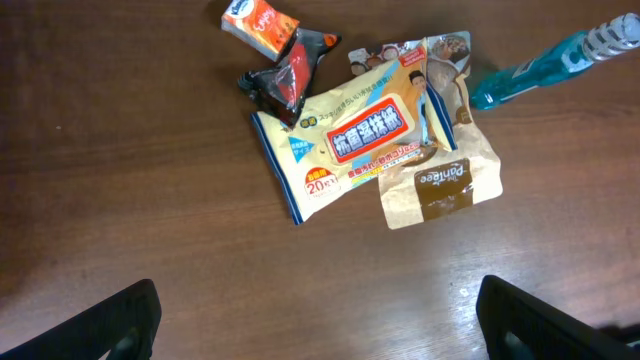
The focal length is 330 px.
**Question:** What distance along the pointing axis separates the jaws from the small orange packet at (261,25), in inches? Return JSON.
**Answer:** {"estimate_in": 12.9}

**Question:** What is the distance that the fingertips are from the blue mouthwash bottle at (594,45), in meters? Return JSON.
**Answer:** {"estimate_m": 0.365}

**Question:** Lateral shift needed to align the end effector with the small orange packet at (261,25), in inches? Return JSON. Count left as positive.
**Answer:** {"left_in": 2.6}

